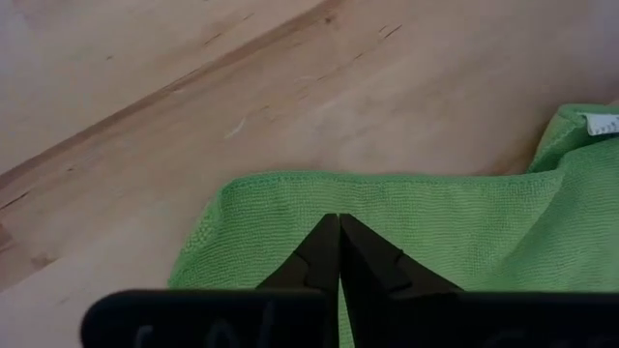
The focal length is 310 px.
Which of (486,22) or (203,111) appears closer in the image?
(203,111)

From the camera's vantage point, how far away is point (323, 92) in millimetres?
169

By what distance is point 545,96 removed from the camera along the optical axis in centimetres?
19.6

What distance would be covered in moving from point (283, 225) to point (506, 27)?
177 millimetres

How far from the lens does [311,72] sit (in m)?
0.166

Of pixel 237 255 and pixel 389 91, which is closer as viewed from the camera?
pixel 237 255

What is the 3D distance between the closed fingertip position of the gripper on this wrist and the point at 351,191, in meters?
0.063

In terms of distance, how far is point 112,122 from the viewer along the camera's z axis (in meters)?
0.150

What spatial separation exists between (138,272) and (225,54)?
0.390 ft

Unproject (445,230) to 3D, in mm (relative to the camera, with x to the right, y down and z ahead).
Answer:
(77, 31, 181)

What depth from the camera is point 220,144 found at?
0.160m

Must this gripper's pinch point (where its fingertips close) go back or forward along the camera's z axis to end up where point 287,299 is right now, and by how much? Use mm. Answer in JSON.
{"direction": "back", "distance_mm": 75}

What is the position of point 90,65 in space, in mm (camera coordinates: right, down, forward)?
(-105, -53, 146)

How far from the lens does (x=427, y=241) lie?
0.176 m

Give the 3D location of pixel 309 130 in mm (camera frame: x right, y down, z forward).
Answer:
(-1, -25, 169)

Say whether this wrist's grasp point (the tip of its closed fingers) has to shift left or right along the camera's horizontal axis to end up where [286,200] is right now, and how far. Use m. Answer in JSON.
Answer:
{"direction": "left", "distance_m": 0.023}

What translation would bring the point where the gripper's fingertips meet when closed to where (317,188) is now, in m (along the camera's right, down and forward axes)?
(-0.007, -0.013, 0.055)

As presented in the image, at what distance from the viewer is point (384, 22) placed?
17.2 cm

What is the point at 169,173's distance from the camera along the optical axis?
157 millimetres

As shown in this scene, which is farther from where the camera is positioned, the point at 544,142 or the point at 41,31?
the point at 544,142

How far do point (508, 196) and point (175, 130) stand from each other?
18.9 centimetres

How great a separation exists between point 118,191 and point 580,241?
25.3cm

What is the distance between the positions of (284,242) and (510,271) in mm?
134

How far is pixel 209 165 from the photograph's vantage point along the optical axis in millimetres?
160

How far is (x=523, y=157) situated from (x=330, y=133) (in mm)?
127
